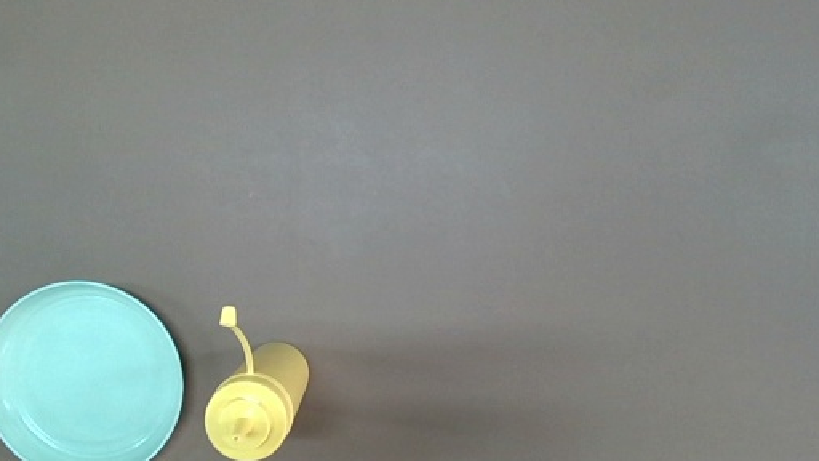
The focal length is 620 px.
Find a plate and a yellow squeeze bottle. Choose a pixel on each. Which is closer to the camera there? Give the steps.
Plate: pixel (82, 372), depth ≈ 60.9 cm
Yellow squeeze bottle: pixel (251, 410), depth ≈ 44.4 cm
Comparison: 44.4 < 60.9
Closer to the camera: yellow squeeze bottle
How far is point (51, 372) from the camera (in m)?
0.608
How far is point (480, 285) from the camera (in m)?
0.602
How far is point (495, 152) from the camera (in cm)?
59.3
